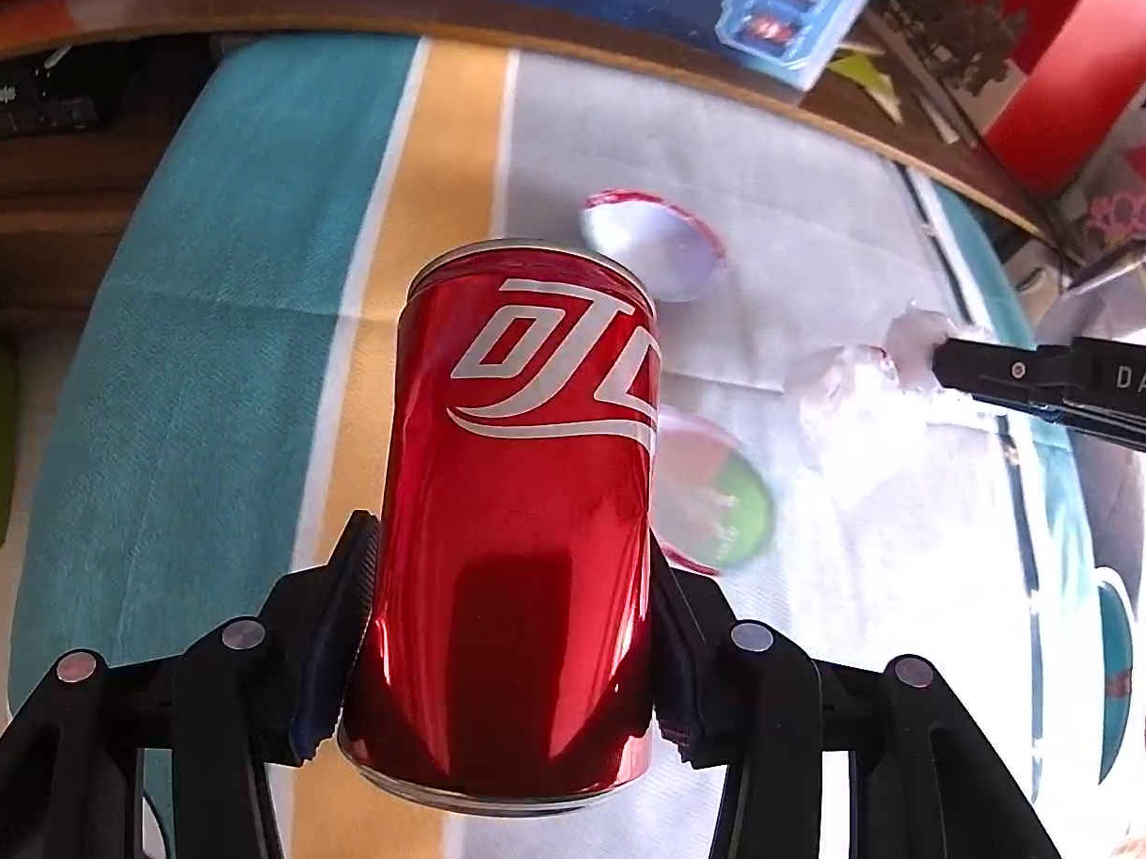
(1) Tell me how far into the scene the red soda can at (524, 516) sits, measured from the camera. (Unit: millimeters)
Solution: About 83 millimeters.
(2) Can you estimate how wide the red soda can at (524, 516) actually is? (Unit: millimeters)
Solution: About 43 millimeters.
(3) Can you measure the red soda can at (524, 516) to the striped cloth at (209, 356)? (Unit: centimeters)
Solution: About 15.0 centimeters.
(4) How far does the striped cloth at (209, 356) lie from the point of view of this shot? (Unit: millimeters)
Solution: About 186 millimeters.
